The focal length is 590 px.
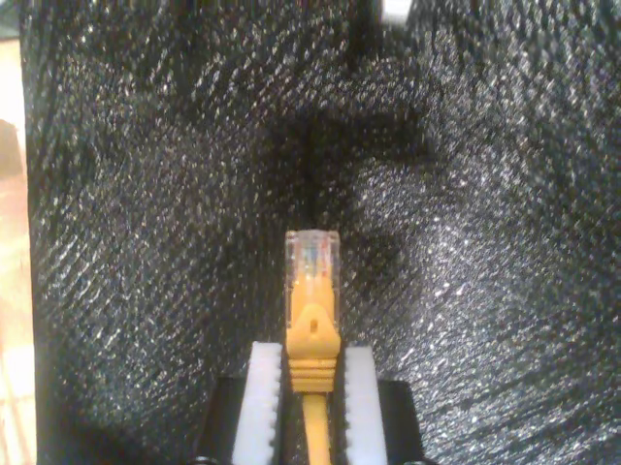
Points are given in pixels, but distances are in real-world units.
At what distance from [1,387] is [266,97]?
302 mm

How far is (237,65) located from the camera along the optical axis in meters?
0.384

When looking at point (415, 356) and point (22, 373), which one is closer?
point (415, 356)

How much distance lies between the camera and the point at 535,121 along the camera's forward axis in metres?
0.366

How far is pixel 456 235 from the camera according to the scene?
368 millimetres

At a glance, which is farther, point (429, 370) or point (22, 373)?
point (22, 373)

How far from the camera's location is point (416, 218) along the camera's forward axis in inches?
14.59

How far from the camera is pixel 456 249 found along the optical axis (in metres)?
0.368

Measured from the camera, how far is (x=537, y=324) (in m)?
0.362

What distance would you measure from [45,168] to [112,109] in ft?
0.198

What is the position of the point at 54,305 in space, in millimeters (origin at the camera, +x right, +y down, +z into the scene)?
(-175, 50, 396)

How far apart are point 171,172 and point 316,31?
131 mm

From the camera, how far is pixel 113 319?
0.390 m

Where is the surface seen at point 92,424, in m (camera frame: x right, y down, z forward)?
(-0.147, 0.127, 0.389)

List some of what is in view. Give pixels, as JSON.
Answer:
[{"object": "cable", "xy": [312, 330]}]

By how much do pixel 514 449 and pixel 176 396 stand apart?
0.785 feet

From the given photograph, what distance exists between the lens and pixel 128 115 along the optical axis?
0.391 m

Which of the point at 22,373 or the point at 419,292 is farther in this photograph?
the point at 22,373
